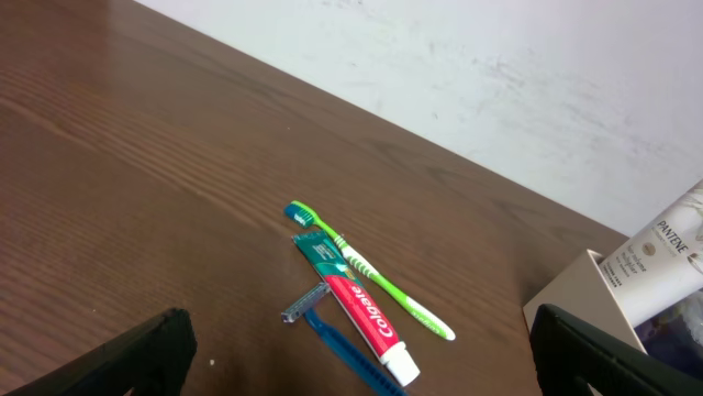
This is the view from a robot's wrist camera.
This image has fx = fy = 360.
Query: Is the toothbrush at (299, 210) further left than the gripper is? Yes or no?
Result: Yes
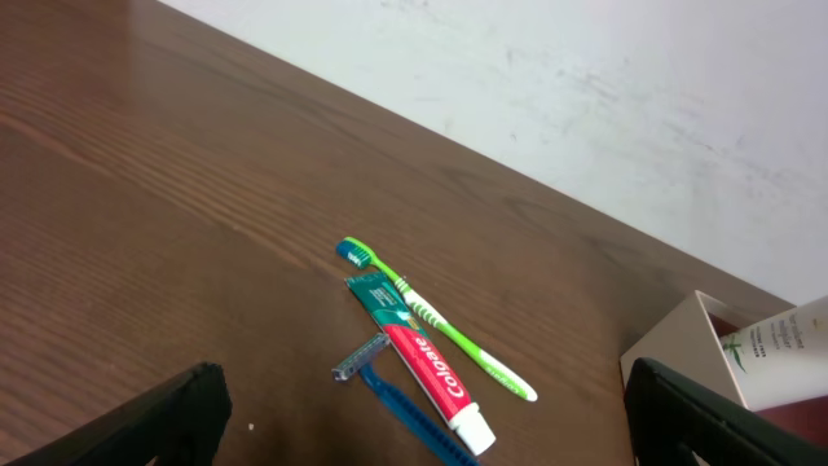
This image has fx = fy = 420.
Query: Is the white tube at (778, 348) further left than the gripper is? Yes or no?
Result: No
